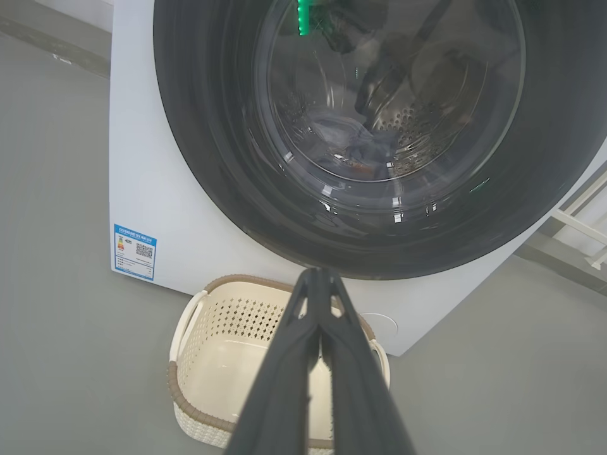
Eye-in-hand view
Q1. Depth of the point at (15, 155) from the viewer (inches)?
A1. about 27.6 in

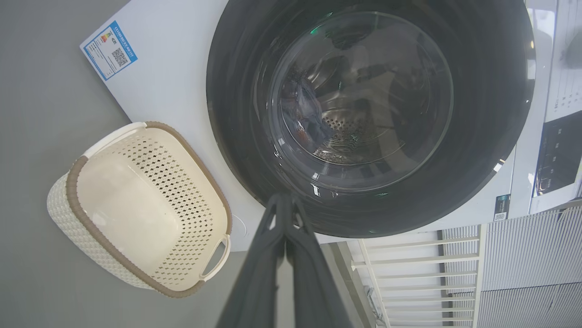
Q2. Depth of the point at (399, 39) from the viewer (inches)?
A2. about 12.3 in

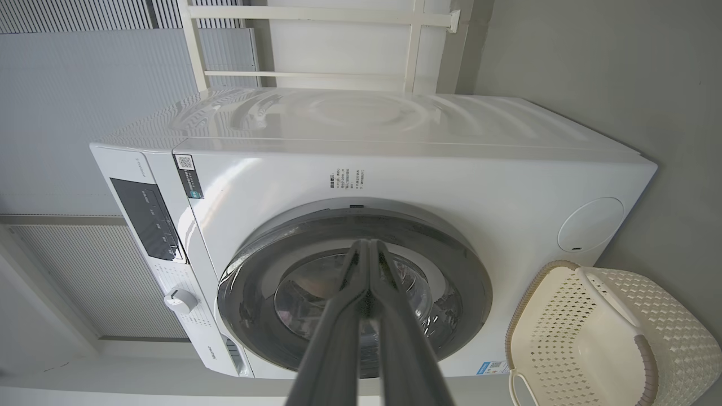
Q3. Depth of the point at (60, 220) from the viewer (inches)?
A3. about 50.0 in

